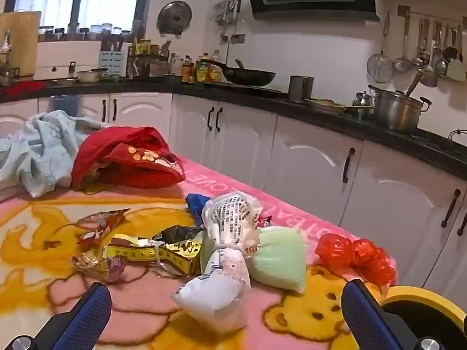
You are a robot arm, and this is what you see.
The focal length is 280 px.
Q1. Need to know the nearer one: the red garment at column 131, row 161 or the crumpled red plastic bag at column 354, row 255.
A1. The crumpled red plastic bag

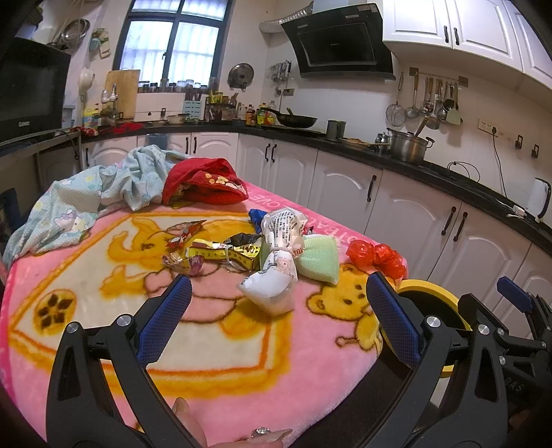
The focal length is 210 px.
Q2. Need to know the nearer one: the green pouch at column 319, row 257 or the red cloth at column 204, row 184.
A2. The green pouch

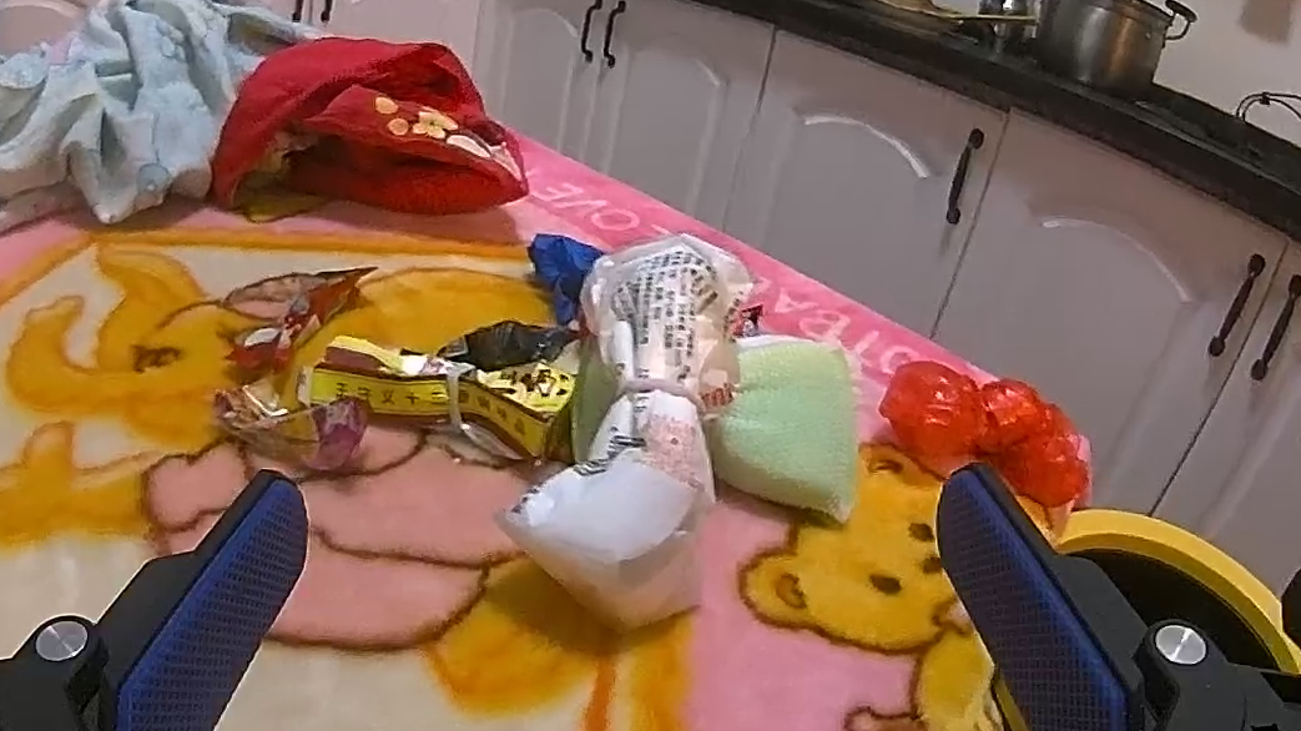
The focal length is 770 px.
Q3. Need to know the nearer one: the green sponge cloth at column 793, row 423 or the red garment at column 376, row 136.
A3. The green sponge cloth

